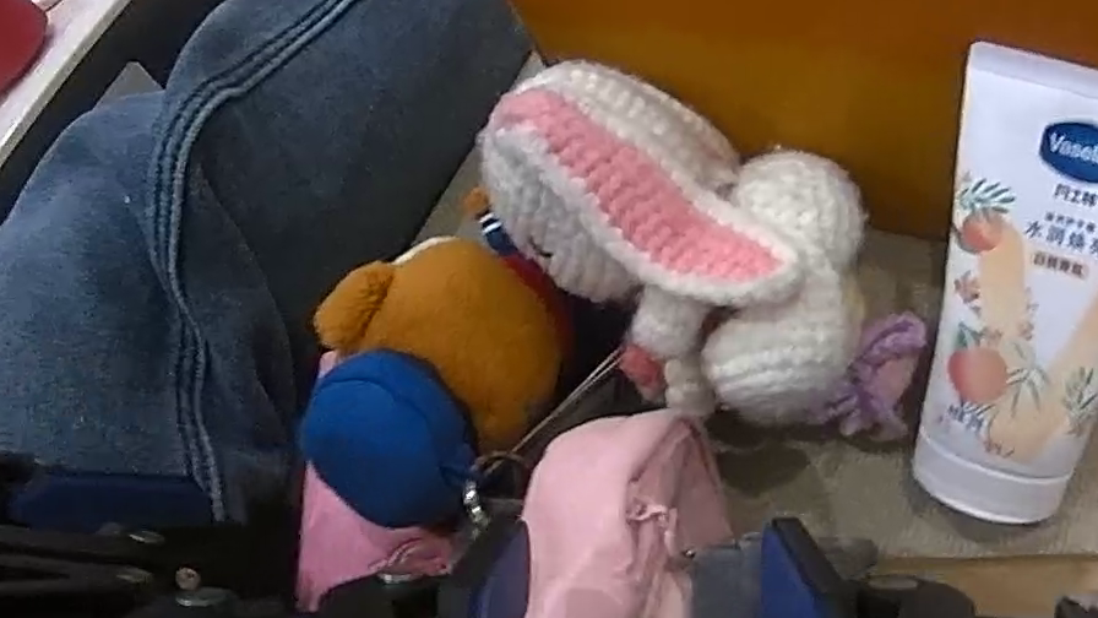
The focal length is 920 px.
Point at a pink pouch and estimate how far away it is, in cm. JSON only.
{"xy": [624, 499], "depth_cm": 19.8}
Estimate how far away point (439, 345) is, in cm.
22.6
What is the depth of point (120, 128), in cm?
27.2
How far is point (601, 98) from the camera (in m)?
0.221
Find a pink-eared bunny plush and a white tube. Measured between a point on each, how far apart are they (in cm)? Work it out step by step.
Pink-eared bunny plush: at (610, 178), depth ≈ 21.0 cm
White tube: at (1074, 167), depth ≈ 19.3 cm
Gap across the image ≈ 10.6 cm
Depth gap = 21.0 − 19.3 = 1.7 cm
Total distance = √(gap across the image² + depth gap²) = √(10.6² + 1.7²) = 10.7 cm
